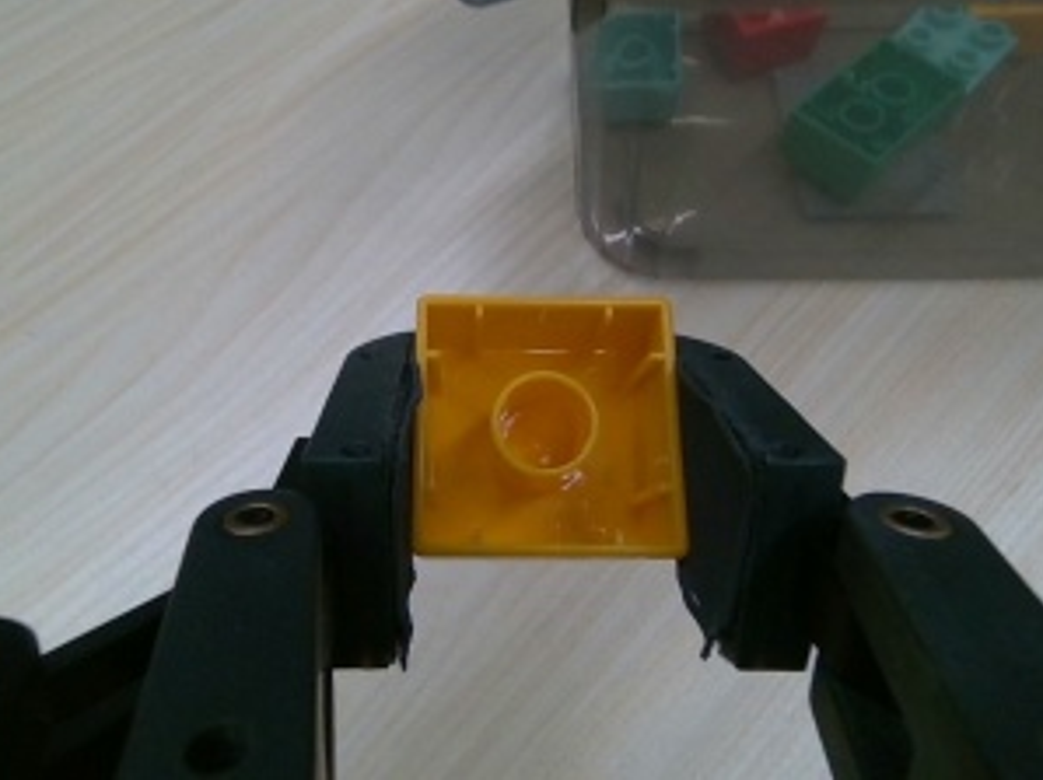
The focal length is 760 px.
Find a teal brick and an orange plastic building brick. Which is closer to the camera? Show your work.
Teal brick: pixel (890, 96), depth: about 15.9 cm
Orange plastic building brick: pixel (547, 421), depth: about 9.5 cm
Comparison: 9.5 < 15.9
Answer: orange plastic building brick
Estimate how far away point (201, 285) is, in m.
0.26
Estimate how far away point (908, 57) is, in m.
0.15
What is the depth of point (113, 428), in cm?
24.1
